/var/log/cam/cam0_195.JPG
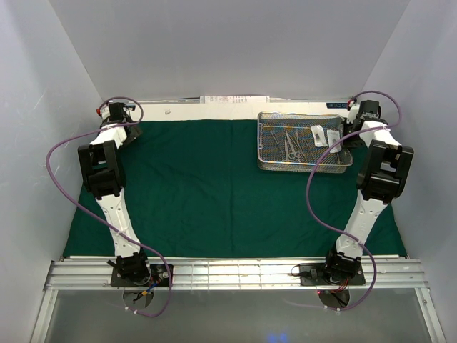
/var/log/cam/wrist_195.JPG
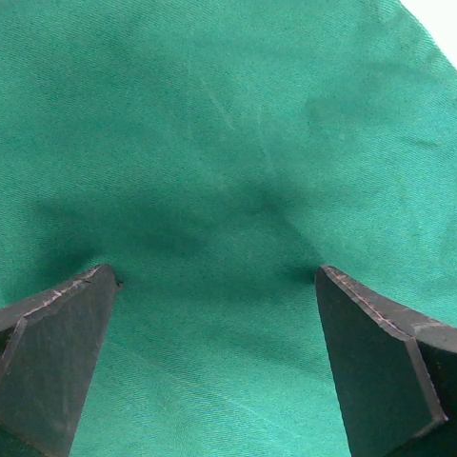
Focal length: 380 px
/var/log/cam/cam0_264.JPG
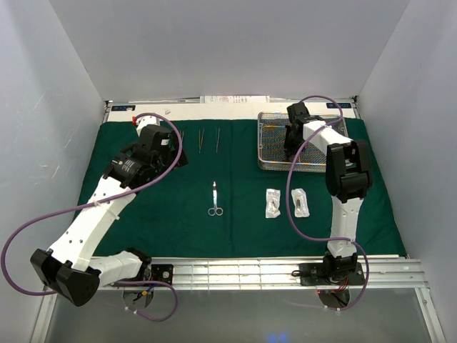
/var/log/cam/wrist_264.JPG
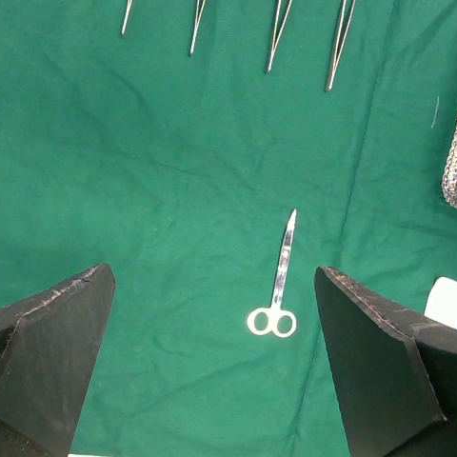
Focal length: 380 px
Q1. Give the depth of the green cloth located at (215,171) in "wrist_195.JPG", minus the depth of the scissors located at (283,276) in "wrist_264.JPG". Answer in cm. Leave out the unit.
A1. -24.8

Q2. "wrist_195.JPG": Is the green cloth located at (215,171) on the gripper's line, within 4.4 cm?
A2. yes

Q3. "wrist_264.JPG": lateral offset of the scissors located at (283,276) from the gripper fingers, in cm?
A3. right 6.5

